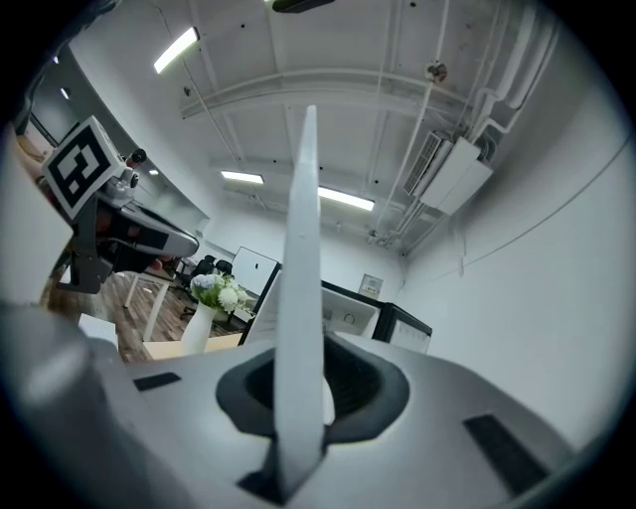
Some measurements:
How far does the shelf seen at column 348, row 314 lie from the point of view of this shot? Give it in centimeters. 63.6 centimeters
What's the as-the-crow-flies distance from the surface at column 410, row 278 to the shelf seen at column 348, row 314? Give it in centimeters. 274.5 centimeters
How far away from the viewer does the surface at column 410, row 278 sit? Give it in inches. 108.5 inches
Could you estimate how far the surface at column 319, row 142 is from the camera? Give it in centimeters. 214.9 centimeters
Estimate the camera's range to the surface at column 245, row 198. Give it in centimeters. 397.9 centimeters
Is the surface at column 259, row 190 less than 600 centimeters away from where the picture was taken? Yes
